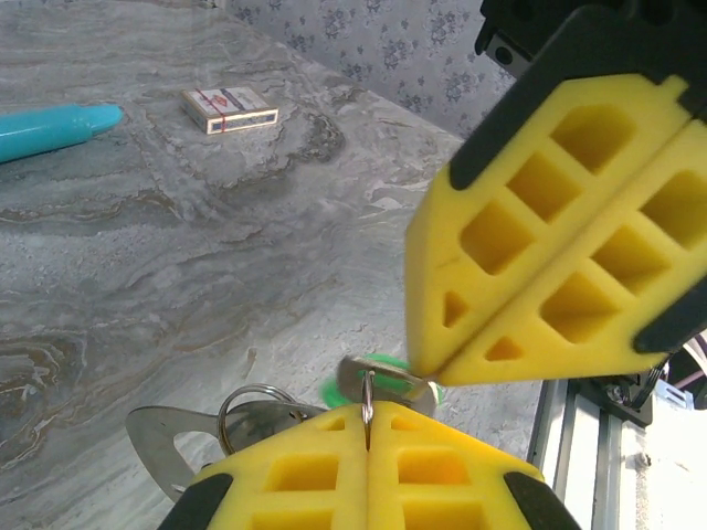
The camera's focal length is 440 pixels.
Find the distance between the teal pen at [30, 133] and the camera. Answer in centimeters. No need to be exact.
34 centimeters.
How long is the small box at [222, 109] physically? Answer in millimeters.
94 millimeters.
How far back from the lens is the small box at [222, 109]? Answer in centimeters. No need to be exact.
45 centimeters.
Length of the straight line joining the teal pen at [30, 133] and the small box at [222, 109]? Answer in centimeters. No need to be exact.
17 centimeters.
